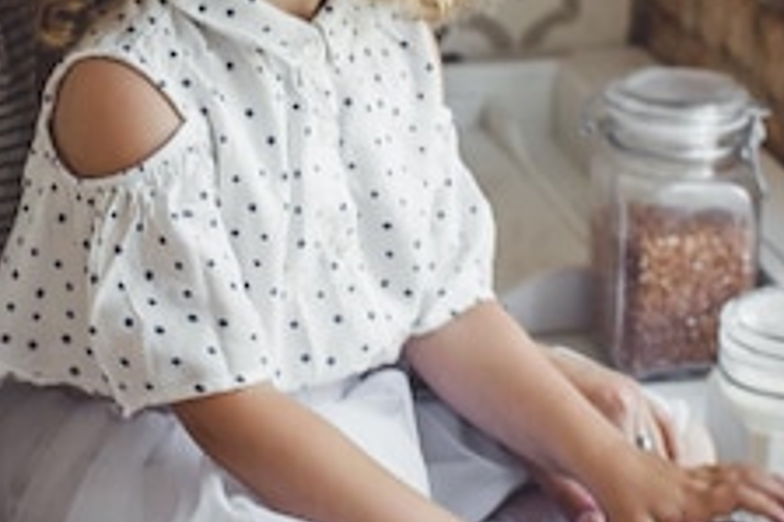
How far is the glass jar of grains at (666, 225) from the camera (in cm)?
162.6
